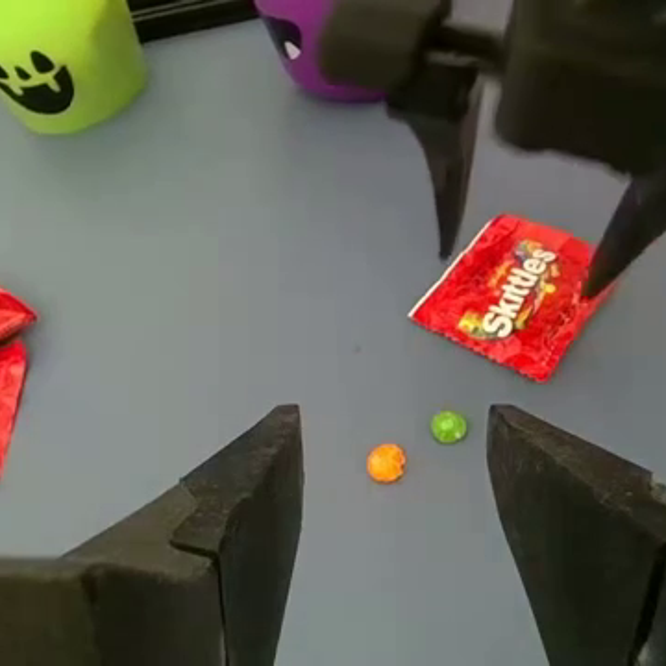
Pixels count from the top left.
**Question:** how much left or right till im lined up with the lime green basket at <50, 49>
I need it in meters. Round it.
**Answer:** 0.21 m left

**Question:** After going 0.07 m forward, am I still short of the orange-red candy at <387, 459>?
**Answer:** yep

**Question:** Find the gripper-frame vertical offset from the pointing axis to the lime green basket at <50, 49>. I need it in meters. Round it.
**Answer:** 0.10 m up

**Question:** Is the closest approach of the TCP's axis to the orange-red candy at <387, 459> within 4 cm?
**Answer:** nope

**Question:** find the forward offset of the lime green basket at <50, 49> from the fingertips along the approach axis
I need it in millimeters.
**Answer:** 354 mm

